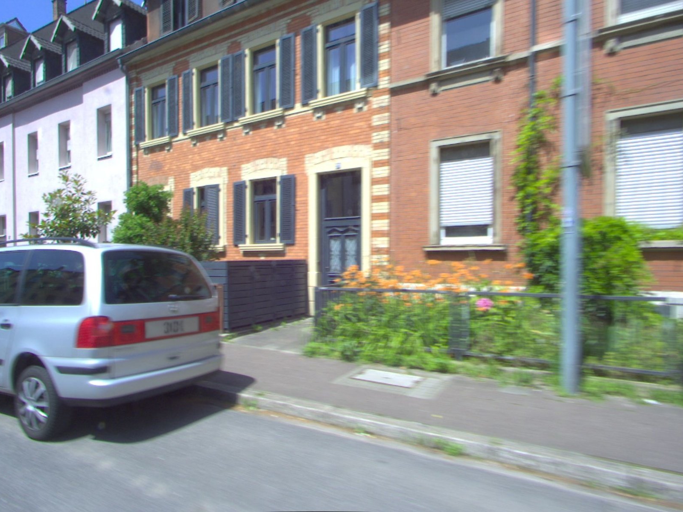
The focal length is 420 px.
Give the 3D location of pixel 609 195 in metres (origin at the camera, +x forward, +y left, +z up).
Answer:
(6.98, -4.26, 0.93)

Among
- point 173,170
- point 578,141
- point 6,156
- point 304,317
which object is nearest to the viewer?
point 578,141

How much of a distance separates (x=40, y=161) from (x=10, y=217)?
3.17 m

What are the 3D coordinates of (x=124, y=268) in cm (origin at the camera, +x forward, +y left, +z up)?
(378, 203, -11)

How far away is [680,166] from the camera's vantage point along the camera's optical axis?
671 cm

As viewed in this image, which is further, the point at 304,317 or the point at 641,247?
the point at 304,317

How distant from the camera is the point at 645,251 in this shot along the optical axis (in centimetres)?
673

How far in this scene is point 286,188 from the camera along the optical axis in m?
10.2

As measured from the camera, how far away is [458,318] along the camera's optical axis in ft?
19.4

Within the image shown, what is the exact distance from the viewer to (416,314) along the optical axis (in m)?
6.10

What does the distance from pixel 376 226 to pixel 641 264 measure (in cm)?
455

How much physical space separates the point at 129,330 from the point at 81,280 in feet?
1.94

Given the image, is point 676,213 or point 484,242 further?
point 484,242

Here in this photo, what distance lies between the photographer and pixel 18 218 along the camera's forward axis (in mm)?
17264

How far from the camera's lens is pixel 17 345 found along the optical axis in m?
3.52

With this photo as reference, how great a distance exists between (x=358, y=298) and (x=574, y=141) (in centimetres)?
332

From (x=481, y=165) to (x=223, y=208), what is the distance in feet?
22.0

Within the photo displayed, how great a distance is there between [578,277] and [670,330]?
6.81ft

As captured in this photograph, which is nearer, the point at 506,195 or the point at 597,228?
the point at 597,228

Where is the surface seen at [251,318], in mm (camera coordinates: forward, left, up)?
(8131, 1781, -1186)

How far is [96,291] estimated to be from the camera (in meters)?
3.41

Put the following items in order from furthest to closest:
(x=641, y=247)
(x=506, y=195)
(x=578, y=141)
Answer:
(x=506, y=195) > (x=641, y=247) > (x=578, y=141)

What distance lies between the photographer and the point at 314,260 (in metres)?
9.84
